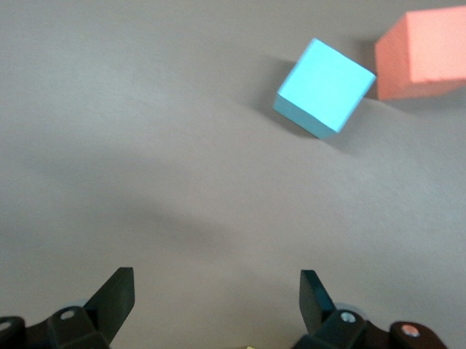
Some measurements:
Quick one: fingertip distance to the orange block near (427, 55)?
My estimate: 0.248 metres.

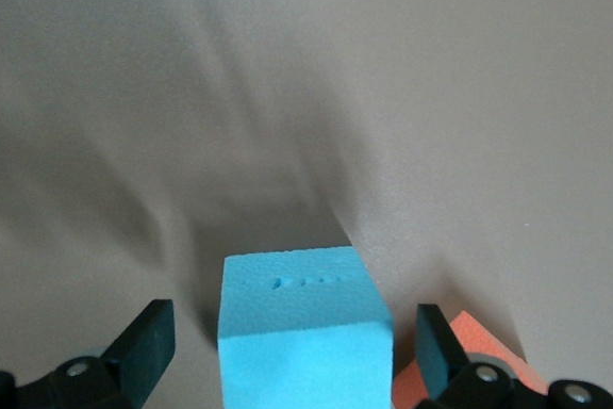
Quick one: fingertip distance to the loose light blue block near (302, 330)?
My estimate: 0.032 metres.

